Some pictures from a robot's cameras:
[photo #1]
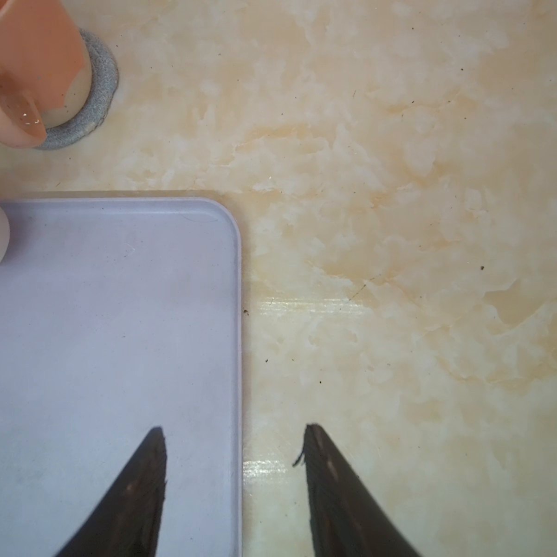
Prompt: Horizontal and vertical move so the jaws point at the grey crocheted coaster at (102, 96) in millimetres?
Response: left: 107 millimetres; up: 89 millimetres

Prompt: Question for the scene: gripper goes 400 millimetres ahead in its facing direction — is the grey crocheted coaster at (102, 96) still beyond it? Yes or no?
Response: no

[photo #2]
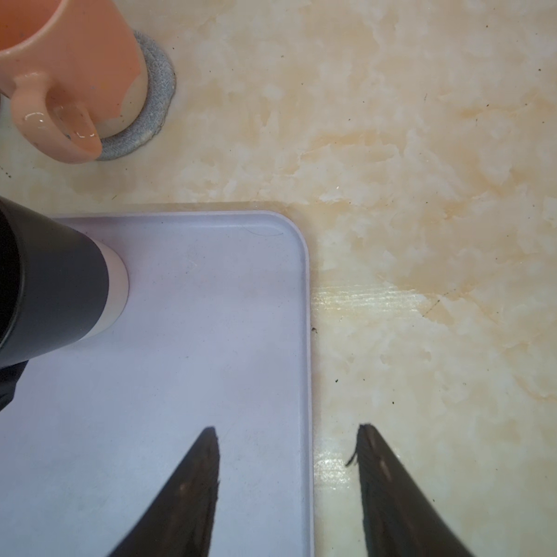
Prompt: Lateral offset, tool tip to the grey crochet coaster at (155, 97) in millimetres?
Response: left: 101 millimetres

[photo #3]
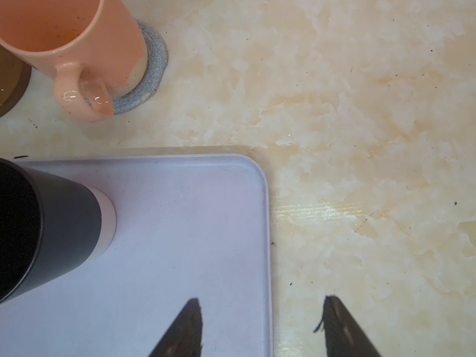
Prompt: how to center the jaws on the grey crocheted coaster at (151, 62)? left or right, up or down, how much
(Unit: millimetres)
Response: left: 114 millimetres; up: 44 millimetres

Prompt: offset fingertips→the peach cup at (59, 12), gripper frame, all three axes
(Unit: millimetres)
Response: left: 184 millimetres; up: 88 millimetres; forward: 221 millimetres

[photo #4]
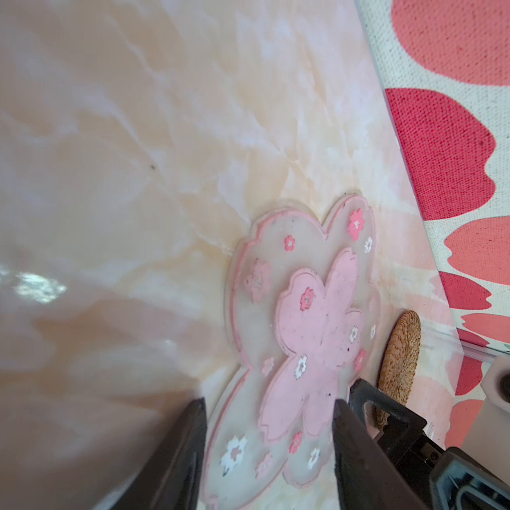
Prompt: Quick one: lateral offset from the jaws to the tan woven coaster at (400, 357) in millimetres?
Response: right: 125 millimetres

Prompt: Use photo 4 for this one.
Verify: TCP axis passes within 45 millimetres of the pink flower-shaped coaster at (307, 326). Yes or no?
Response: yes

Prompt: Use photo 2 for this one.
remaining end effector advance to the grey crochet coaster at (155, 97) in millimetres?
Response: around 219 millimetres

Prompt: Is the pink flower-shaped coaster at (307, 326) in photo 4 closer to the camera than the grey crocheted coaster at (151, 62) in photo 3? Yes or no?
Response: yes

